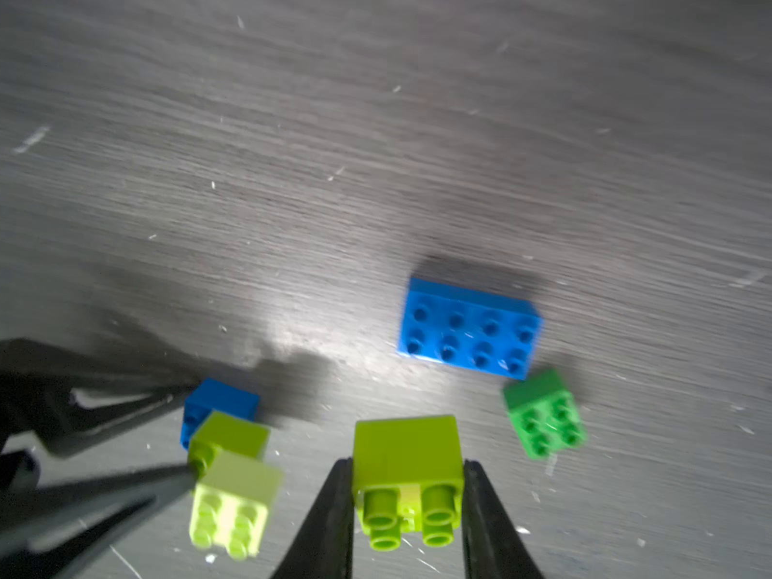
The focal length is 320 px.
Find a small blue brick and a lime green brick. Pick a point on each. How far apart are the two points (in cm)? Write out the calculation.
Small blue brick: at (467, 328), depth ≈ 15.2 cm
Lime green brick: at (409, 479), depth ≈ 9.8 cm
Difference in the image plane ≈ 4.4 cm
Depth difference = 15.2 − 9.8 = 5.4 cm
Straight-line distance = √(difference in the image plane² + depth difference²) = √(4.4² + 5.4²) = 7.0 cm
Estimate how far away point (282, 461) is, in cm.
20.9
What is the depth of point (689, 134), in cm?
13.9
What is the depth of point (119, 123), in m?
0.15
